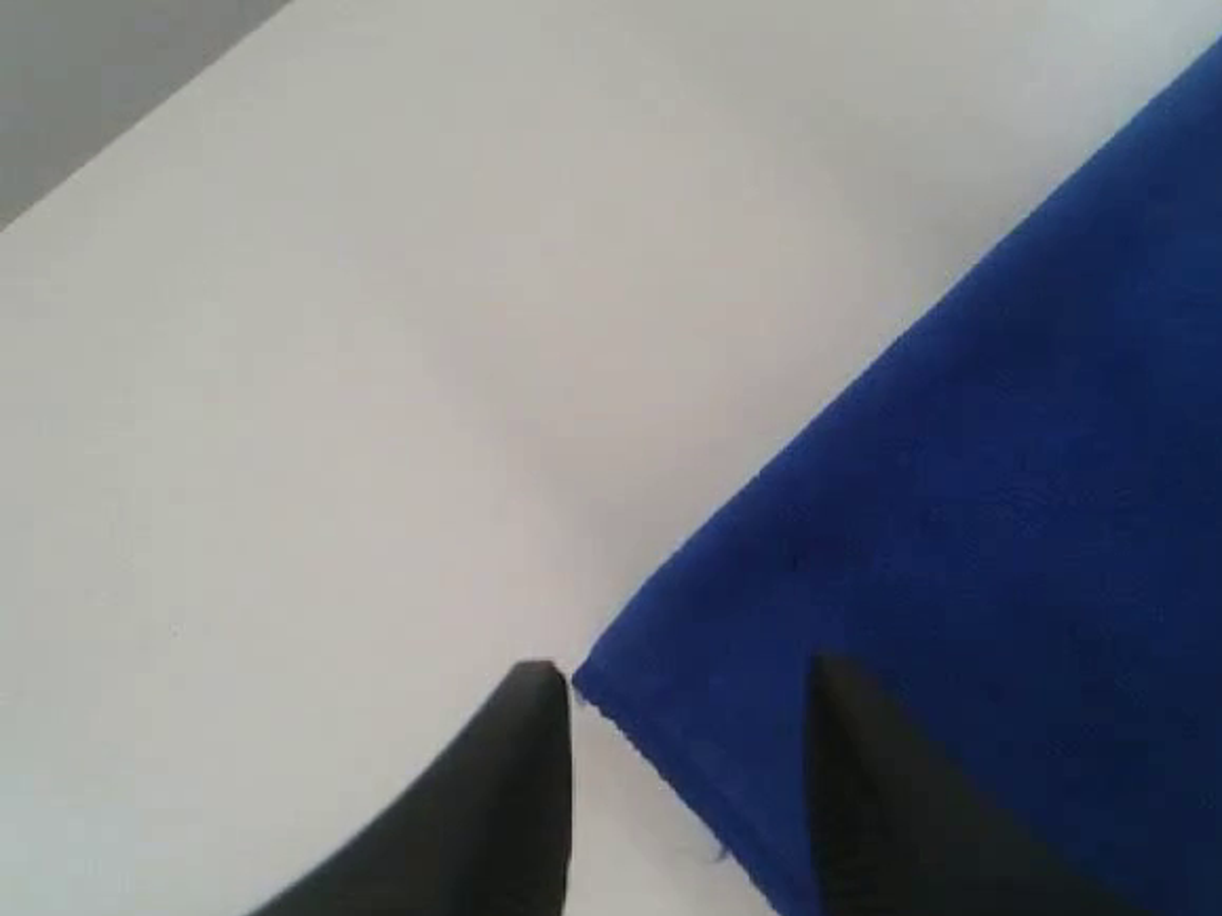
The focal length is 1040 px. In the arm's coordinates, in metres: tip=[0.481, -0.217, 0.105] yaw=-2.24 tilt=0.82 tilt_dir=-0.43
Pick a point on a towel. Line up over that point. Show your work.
Towel: pixel (1056, 505)
Where the gripper would land: (790, 809)
Gap right in the image ≈ 0.053 m
Gap up in the image ≈ 0.052 m
Image right, in the arm's axes = (cos(yaw), sin(yaw)) = (cos(-2.24), sin(-2.24)) = (-0.620, -0.784)
Image up, in the arm's axes = (-sin(yaw), cos(yaw)) = (0.784, -0.620)
Move = gap right × image right + gap up × image up = 0.053 × (-0.620, -0.784) + 0.052 × (0.784, -0.620) = (0.008, -0.074) m
New position = tip + move = (0.481, -0.217) + (0.008, -0.074) = (0.489, -0.291) m
Distance to move = √(0.008² + (-0.074)²) = 0.074 m
Lined up before moving (within 0.02 m)? 0.074 ≥ 0.02, so no
